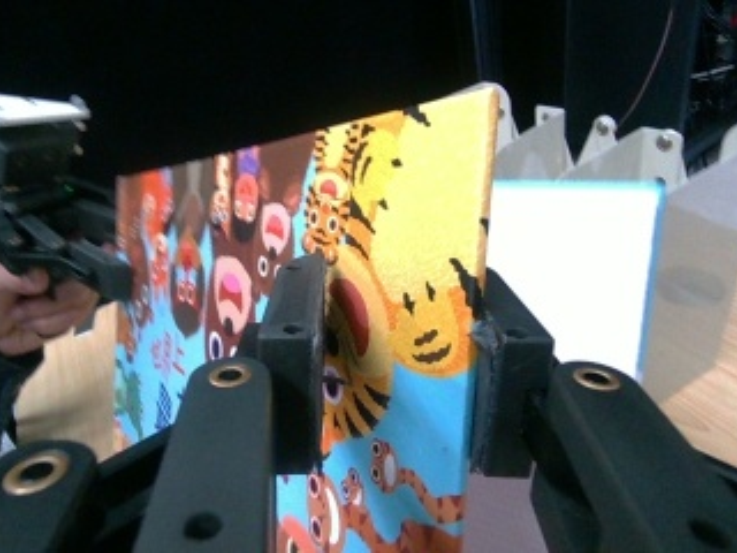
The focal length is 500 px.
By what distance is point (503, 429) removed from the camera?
7.8cm

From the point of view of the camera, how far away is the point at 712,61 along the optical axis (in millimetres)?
1507

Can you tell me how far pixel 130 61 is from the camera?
1.061 meters

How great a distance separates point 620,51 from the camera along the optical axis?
140.4 cm

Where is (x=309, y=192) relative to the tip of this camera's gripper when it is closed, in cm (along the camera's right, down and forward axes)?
(-1.6, -2.7, 1.1)

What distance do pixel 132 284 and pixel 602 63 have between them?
5.130 feet

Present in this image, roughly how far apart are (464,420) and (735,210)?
26.1 cm

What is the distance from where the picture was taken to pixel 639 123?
1.495 m

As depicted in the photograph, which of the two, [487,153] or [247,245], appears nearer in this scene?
[487,153]

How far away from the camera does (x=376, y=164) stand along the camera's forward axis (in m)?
0.097

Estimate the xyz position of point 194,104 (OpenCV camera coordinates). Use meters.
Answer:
(-0.419, -0.413, 1.173)

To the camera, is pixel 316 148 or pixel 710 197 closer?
pixel 316 148

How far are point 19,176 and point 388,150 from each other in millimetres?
278

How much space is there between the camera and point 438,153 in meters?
0.086

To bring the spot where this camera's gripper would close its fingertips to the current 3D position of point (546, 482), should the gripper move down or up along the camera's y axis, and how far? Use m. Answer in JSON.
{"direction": "down", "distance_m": 0.022}

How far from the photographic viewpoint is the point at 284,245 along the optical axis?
0.142 m

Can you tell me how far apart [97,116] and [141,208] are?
997 millimetres

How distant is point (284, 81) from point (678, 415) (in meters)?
1.192

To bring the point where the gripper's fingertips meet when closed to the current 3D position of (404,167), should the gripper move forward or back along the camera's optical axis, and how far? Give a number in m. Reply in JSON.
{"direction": "back", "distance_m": 0.021}

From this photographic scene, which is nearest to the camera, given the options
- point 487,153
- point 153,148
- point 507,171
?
point 487,153

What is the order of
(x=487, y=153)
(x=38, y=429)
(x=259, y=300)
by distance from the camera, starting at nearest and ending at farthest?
(x=487, y=153)
(x=259, y=300)
(x=38, y=429)

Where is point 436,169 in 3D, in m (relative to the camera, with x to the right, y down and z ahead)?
(0.011, -0.018, 0.086)

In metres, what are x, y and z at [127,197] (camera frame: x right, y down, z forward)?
(-0.134, -0.044, 0.270)

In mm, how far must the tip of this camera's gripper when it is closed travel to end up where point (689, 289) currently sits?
239

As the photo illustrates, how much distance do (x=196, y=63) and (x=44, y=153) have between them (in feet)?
3.219

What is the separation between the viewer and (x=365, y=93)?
4.671 ft

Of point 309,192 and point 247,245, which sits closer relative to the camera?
point 309,192
